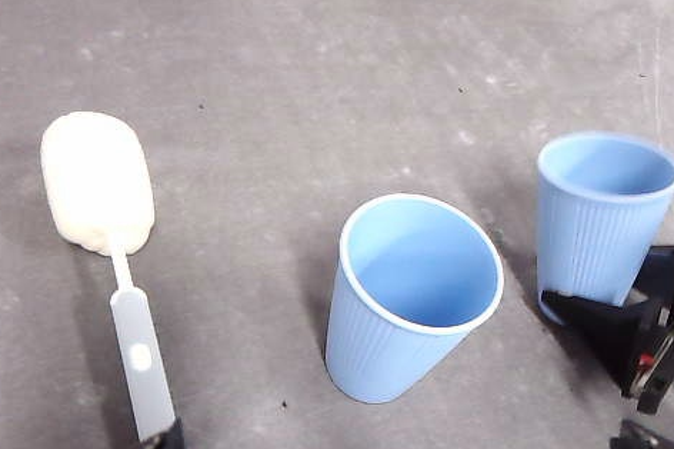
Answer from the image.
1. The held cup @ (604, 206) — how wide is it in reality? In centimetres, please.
7.4 cm
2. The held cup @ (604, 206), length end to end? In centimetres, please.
10.9 cm
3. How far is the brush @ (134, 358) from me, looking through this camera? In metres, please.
0.338 m
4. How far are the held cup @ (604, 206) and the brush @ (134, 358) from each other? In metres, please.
0.268 m
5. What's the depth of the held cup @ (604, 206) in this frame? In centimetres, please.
36.7 cm
